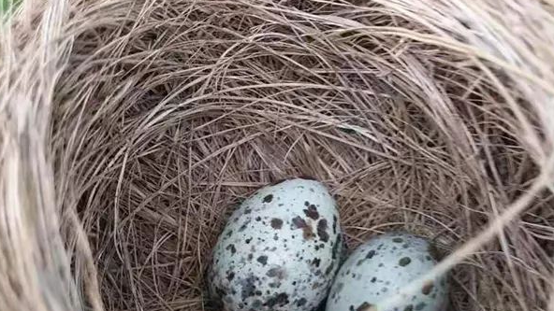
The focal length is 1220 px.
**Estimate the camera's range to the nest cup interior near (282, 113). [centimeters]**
about 16.4 cm

